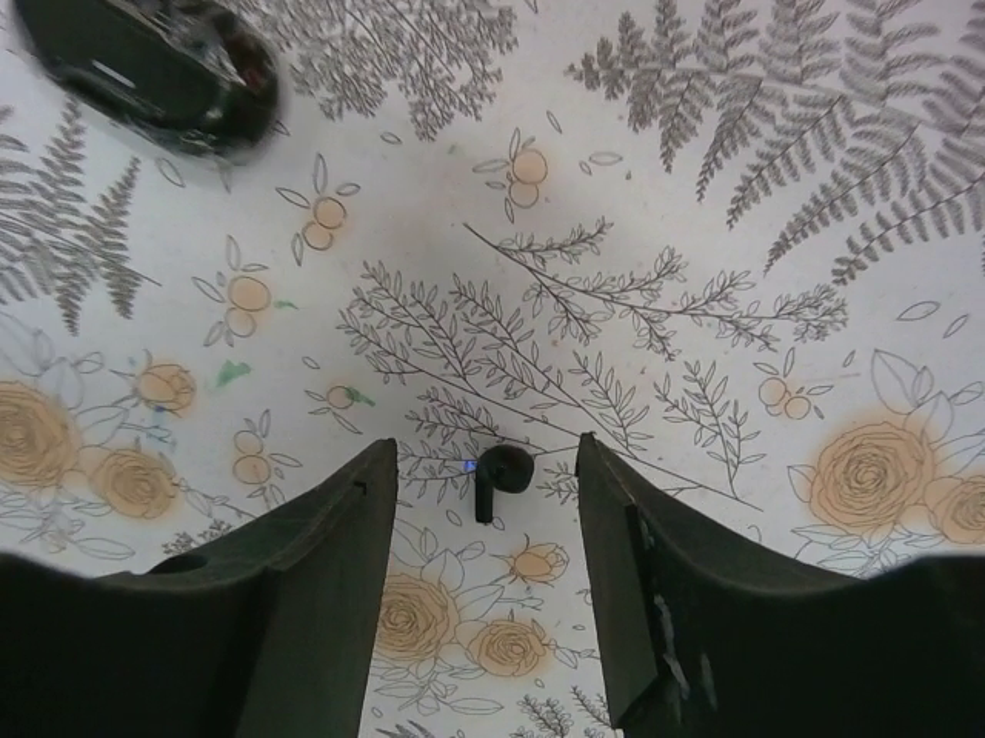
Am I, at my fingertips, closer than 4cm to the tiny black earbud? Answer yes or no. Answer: no
